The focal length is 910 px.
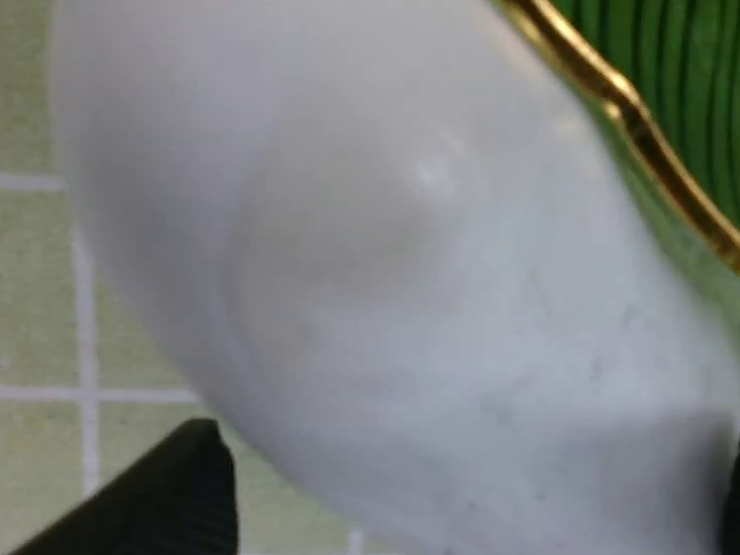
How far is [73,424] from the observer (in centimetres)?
15.8

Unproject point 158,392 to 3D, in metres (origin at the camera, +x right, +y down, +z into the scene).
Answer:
(-0.035, 0.019, 0.155)

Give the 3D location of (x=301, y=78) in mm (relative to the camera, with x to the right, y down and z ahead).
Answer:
(-8, -22, 103)

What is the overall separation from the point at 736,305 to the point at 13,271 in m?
0.115

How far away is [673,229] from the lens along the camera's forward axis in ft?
0.466

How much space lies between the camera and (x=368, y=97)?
103 mm

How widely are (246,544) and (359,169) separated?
98 mm

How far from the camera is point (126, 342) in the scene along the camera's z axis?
14.9 centimetres

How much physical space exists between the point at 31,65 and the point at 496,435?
7.7 centimetres

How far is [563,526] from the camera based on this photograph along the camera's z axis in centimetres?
11.9

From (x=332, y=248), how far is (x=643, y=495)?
0.174 feet

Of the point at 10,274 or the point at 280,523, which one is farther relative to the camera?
the point at 280,523

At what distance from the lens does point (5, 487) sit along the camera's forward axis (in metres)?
0.164

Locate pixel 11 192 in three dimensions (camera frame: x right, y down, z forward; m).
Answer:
(-0.050, -0.012, 0.135)

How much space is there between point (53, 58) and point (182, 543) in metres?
0.063

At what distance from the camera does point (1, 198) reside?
0.443ft

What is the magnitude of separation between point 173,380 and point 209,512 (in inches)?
1.93

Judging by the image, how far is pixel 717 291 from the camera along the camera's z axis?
149mm

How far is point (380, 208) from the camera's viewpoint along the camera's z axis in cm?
10.4
